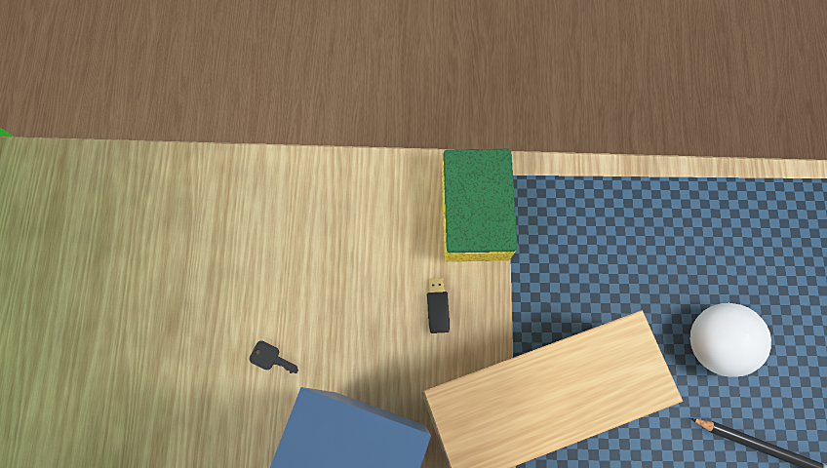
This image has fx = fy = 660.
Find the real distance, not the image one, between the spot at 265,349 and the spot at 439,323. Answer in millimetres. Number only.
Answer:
142
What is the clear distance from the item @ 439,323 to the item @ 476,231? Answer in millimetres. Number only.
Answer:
15
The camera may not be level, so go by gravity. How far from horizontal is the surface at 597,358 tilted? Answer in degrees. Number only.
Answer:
0
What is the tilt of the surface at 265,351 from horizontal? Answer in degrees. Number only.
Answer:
0
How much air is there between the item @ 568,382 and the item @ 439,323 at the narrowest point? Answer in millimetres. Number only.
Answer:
38
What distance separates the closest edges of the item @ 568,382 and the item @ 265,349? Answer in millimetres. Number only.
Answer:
101
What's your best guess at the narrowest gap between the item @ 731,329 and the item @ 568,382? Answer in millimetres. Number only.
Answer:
48
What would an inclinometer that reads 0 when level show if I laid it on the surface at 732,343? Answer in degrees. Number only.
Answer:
24
